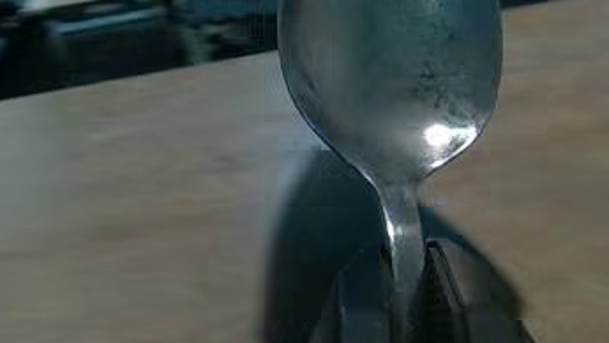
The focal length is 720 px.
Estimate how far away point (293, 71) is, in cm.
13.6
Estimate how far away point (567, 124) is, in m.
0.377
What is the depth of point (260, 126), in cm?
41.6
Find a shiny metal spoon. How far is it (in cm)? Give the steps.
Location: (389, 20)
Endpoints: (285, 77), (498, 77)
Size in pixels = 498 - 285 = 213 px
True size: about 3.9 cm
Distance = focal length * true size / size in pixels = 720 * 3.9 / 213 = 13.2 cm
